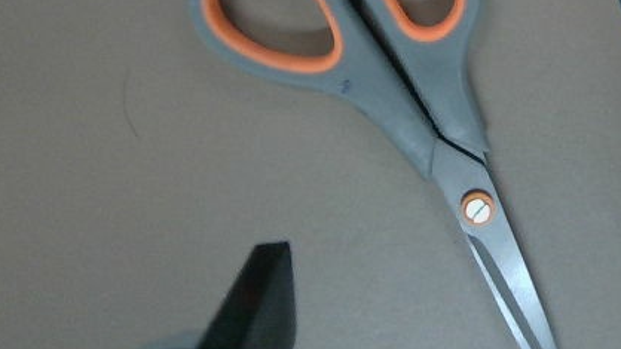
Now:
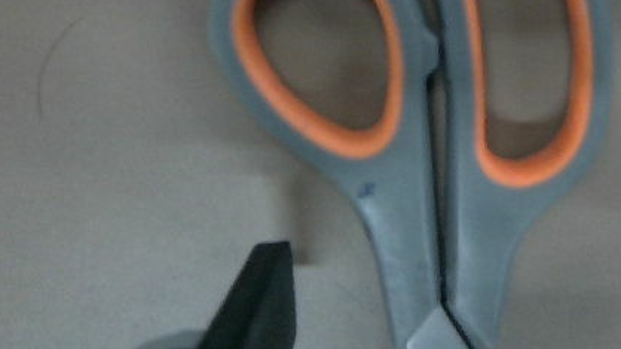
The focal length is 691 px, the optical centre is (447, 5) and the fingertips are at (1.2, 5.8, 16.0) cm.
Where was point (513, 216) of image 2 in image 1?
[448, 58]
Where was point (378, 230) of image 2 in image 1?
[367, 108]
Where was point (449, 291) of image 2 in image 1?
[438, 126]
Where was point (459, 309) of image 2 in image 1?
[452, 135]
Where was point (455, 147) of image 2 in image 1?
[386, 33]
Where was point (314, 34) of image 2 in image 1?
[266, 7]
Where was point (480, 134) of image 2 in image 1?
[400, 16]
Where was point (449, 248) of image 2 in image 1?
[421, 98]
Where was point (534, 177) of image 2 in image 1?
[447, 27]
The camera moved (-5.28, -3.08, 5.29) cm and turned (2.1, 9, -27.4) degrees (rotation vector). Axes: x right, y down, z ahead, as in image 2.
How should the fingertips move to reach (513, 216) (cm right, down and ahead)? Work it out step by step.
In image 1: (448, 58)
Lens distortion: small
Without the rotation = (448, 58) rotated by (-2.1, -9, 27.4) degrees = (311, 52)
Shift in x = 311 - 513 = -202 px
Pixels from centre = 311 - 447 = -136 px
Depth = (focal length · move right - pixels from centre · move ahead) / shift = (691 · (-5.28) - (-136) · 5.29) / (-202) = (-3648.48 - (-719.44)) / (-202) = -2929.04 / (-202) = 14.5 cm
Right of the camera = (x - centre x) · depth / focal length = (513 - 447) · 14.5 / 691 = 1.4 cm
Down from the camera = (y - centre y) · depth / focal length = (216 - 5) · 14.5 / 691 = 4.4 cm
From the fingertips = (right, down, depth) - fingertips = (1.4, 4.4, 14.5) - (1.2, 5.8, 16.0) = (0.2, -1.4, -1.5) cm
Is that point where the fingertips would close? maybe
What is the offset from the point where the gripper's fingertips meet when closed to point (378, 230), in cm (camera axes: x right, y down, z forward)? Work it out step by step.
In image 1: (367, 108)
Lens distortion: small
Without the rotation = (367, 108) rotated by (-2.1, -9, 27.4) degrees = (211, 61)
Shift in y = 61 - 230 = -169 px
Pixels from centre = 61 - 5 = 56 px
Depth = (focal length · move down - pixels from centre · move ahead) / shift = (691 · (-3.08) - 56 · 5.29) / (-169) = (-2128.28 - 296.24) / (-169) = -2424.52 / (-169) = 14.3 cm
Right of the camera = (x - centre x) · depth / focal length = (378 - 447) · 14.3 / 691 = -1.4 cm
Down from the camera = (y - centre y) · depth / focal length = (230 - 5) · 14.3 / 691 = 4.7 cm
From the fingertips = (right, down, depth) - fingertips = (-1.4, 4.7, 14.3) - (1.2, 5.8, 16.0) = (-2.6, -1.1, -1.7) cm
Is that point where the fingertips would close? maybe
